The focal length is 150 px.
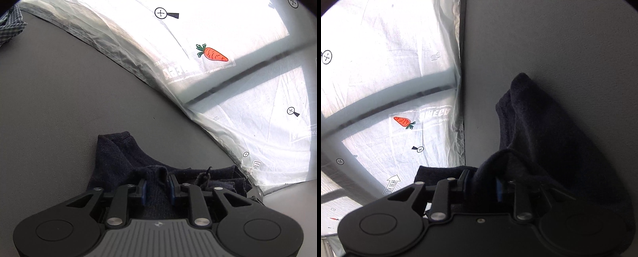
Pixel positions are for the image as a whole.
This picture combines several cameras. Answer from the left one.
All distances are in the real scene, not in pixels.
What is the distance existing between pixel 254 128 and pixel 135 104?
359 mm

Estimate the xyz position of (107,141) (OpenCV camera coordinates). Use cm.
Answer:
(-7.6, -0.4, 21.3)

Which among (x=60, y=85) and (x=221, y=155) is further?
(x=221, y=155)

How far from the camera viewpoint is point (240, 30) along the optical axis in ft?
0.610

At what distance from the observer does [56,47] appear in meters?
0.202

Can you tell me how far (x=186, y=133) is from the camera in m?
0.382

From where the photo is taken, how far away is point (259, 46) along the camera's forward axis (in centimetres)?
19.5

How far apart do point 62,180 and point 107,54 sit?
282mm

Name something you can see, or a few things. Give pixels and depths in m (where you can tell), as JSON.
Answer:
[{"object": "dark navy knit garment", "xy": [123, 158], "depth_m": 0.212}, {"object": "grey table", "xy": [59, 99], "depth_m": 0.196}, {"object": "carrot sticker", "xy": [213, 52], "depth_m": 0.256}, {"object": "checked blue shirt", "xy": [10, 30]}]

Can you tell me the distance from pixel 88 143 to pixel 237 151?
52.4 centimetres

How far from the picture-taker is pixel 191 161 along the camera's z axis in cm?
36.4

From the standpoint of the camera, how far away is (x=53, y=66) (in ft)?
0.639

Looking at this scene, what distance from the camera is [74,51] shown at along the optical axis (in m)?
0.230

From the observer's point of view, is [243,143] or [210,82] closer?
[210,82]

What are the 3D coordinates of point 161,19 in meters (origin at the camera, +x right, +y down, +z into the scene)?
(0.008, -0.256, 0.221)

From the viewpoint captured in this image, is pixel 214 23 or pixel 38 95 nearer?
pixel 38 95

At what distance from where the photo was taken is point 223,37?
0.707ft

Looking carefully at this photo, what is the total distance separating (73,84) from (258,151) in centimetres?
63.0
